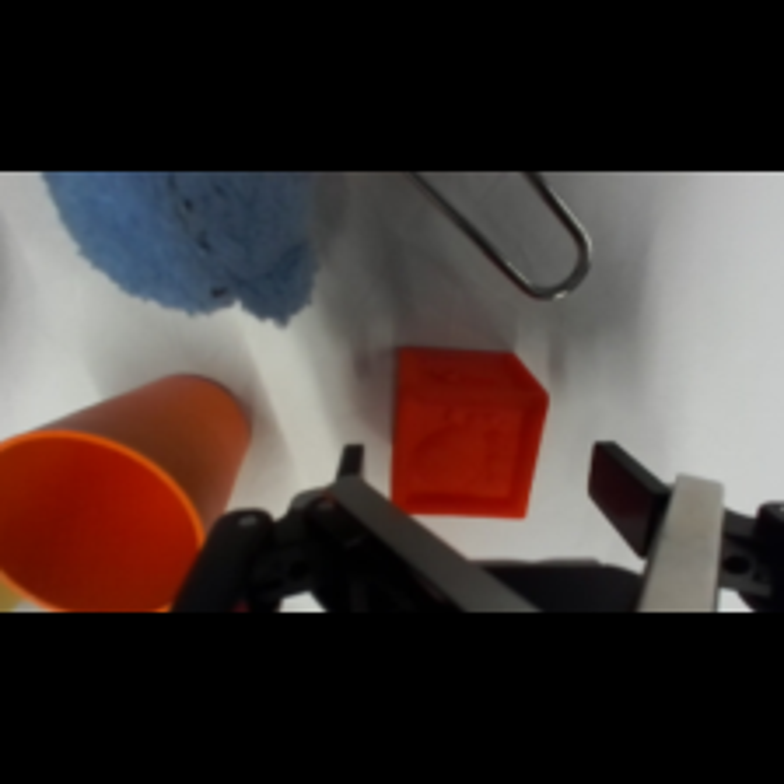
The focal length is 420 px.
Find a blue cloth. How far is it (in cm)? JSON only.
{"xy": [201, 236], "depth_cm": 9.4}
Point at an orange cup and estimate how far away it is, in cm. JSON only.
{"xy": [110, 509], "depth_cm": 18.4}
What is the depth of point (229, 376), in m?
0.200
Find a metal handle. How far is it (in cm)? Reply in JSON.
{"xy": [512, 232], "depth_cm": 17.5}
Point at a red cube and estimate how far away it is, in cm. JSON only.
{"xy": [463, 432], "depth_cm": 15.6}
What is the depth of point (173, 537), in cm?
18.2
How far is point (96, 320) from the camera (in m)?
0.192
